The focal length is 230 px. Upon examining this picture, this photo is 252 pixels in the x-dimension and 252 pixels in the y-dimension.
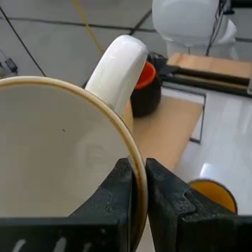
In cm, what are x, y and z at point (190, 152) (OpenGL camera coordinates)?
(17.6, -7.2, -62.8)

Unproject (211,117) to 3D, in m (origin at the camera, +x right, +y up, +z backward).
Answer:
(0.256, 0.026, -0.691)

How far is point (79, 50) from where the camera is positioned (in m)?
2.656

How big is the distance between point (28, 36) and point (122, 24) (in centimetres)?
134.7

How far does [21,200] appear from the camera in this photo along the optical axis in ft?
0.423

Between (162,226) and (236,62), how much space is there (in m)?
0.866

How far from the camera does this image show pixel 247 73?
0.766 m

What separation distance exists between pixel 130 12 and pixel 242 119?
9.228 ft

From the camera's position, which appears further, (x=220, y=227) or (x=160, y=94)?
(x=160, y=94)

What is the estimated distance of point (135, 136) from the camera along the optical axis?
50.9 cm

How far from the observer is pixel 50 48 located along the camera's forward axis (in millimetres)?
2814

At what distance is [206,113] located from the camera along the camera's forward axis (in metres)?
0.704

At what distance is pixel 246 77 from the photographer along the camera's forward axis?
2.475 feet

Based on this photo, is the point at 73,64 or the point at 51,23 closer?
the point at 73,64

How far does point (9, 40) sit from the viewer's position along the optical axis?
3.152 metres

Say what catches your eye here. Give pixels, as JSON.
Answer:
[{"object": "handle", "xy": [118, 59]}]

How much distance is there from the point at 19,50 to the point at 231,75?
286.2 cm

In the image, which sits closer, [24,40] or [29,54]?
[29,54]
